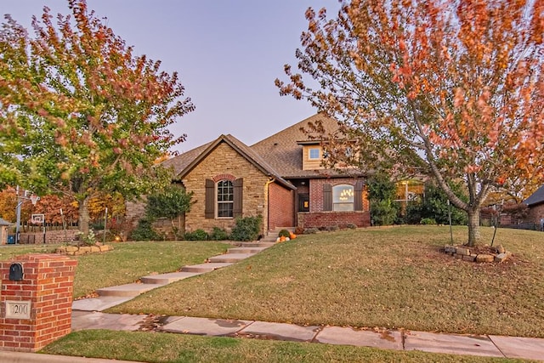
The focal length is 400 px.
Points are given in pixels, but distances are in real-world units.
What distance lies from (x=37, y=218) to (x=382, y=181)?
76.4 ft

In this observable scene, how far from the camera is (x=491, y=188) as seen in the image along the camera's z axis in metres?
9.10

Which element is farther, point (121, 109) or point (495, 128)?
point (121, 109)

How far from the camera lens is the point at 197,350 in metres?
4.95

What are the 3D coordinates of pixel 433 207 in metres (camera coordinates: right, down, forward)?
(7.42, 1.21, 18.44)

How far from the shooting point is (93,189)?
13.2 meters

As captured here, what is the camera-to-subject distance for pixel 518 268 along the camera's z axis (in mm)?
8094

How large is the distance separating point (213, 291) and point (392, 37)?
19.4ft

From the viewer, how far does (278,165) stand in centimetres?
2327

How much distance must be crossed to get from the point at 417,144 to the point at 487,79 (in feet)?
9.13

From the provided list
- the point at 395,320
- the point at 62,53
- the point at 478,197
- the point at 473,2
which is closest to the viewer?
the point at 473,2

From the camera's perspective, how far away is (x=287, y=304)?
719cm

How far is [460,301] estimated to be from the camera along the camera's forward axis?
6.90 meters

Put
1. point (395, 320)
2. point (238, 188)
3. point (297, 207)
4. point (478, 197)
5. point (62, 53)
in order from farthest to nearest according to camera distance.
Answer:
point (297, 207)
point (238, 188)
point (62, 53)
point (478, 197)
point (395, 320)

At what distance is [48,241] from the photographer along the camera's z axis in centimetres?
2547

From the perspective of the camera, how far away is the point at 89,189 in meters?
13.0

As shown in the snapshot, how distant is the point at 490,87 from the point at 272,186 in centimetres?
1282

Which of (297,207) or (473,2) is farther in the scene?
(297,207)

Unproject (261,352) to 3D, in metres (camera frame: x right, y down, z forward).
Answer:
(-0.13, 2.06, 4.86)

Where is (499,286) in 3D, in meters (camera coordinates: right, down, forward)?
(4.13, 1.90, 7.32)

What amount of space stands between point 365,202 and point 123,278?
13822 millimetres

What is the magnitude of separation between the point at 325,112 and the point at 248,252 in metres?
6.23

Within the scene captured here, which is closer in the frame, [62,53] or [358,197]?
[62,53]
